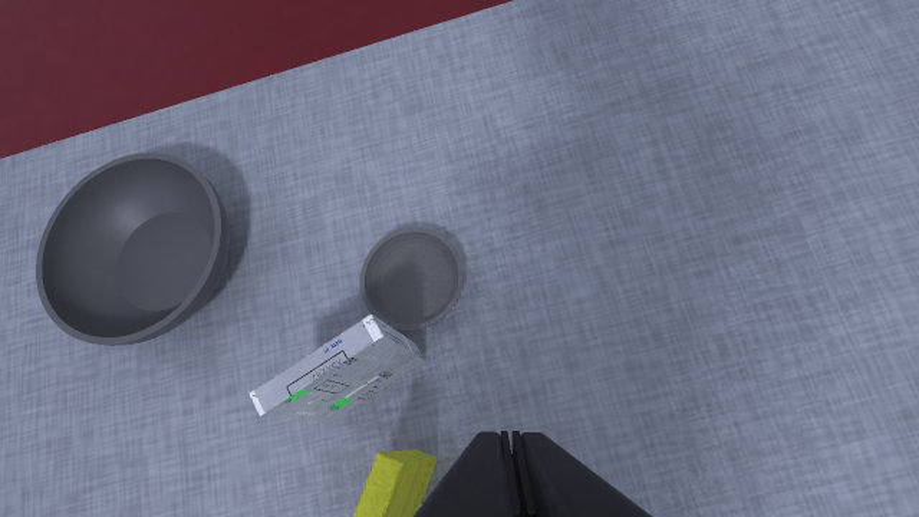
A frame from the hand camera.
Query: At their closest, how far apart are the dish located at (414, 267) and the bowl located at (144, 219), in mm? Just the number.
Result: 79
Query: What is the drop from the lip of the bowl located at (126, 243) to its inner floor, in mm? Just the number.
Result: 33
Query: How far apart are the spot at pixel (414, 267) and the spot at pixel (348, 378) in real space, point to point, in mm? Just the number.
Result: 90
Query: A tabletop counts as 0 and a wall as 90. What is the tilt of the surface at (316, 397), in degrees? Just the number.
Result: 90
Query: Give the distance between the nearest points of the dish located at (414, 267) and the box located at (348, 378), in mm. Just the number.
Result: 5
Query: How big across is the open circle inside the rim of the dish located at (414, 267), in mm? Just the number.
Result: 55
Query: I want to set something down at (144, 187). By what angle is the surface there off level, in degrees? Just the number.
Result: 51
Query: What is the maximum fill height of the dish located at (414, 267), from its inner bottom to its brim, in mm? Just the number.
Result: 11
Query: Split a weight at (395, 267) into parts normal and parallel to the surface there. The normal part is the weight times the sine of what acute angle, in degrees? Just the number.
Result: 89
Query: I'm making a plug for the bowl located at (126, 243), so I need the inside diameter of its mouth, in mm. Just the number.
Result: 110
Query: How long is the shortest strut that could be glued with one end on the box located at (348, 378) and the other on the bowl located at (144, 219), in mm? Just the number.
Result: 83
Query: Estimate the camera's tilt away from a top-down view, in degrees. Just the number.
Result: 20
